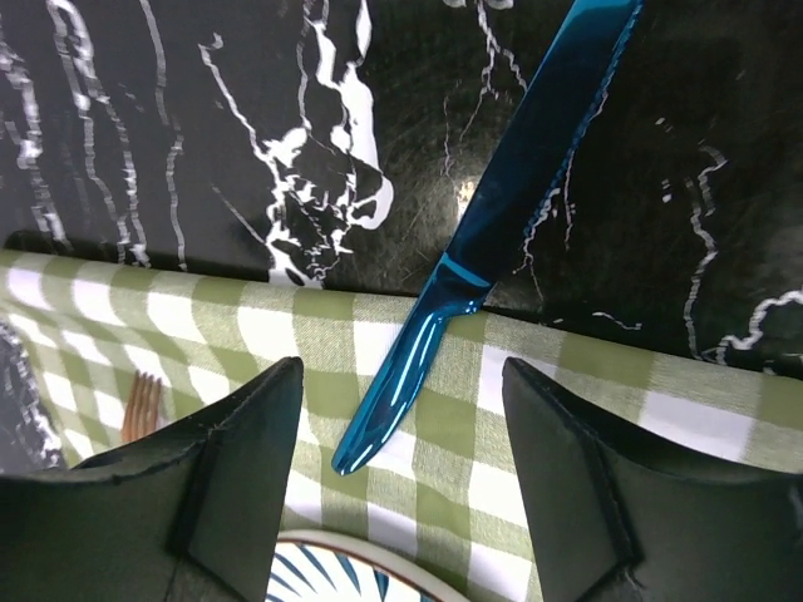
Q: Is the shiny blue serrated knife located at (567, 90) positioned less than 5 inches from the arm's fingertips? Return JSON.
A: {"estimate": true}
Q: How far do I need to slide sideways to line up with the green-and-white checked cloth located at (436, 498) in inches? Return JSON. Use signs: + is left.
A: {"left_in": -0.5}
